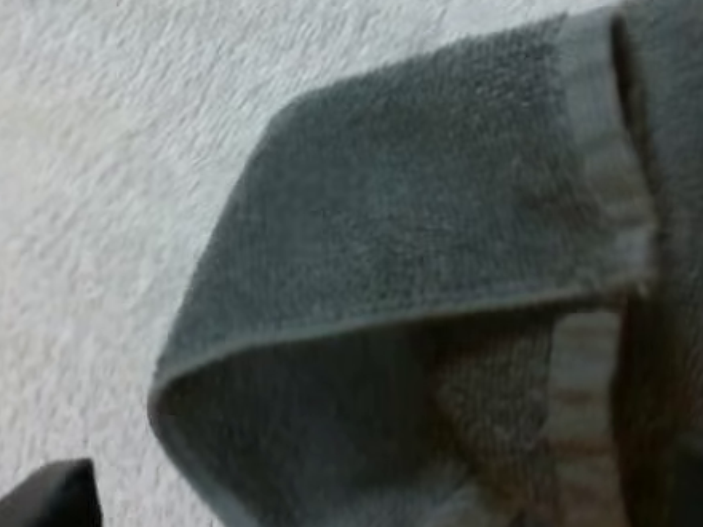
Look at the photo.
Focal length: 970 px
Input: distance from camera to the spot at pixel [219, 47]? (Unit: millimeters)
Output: 293 millimeters
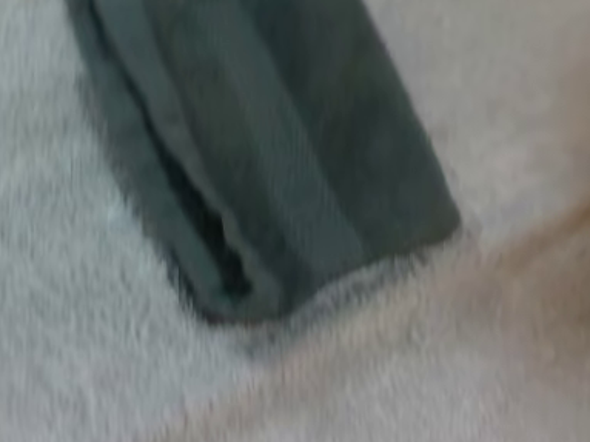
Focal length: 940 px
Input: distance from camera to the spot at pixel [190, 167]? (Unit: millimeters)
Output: 369 millimeters
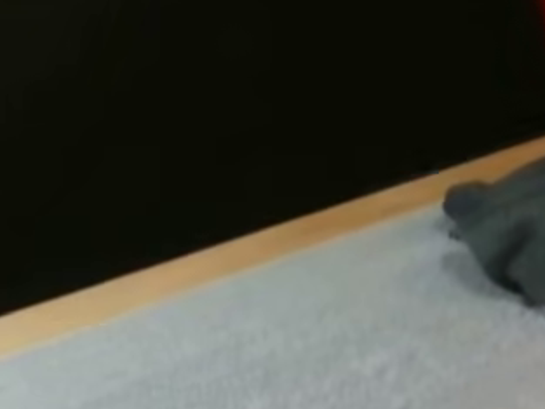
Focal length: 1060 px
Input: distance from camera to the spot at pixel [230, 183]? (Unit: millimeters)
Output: 818 millimeters
